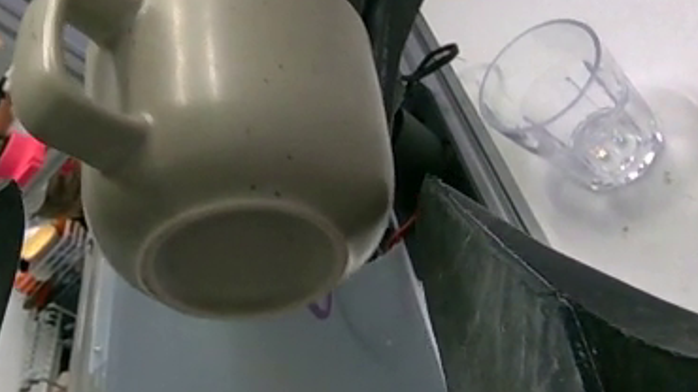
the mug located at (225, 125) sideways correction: 0.002 m right
